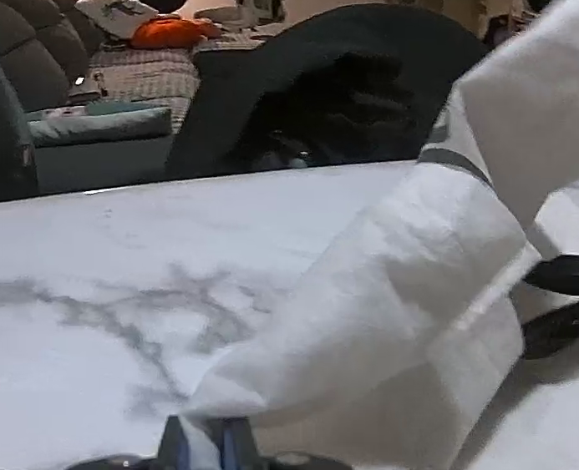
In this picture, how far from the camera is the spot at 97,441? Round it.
Depth: 24 centimeters.
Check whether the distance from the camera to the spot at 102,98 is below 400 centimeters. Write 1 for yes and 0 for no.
1
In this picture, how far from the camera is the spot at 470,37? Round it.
98 centimeters or so.
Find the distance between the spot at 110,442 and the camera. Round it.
Close to 24 centimeters.
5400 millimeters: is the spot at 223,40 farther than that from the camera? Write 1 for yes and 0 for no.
0
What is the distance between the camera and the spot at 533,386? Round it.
27 centimeters from the camera.
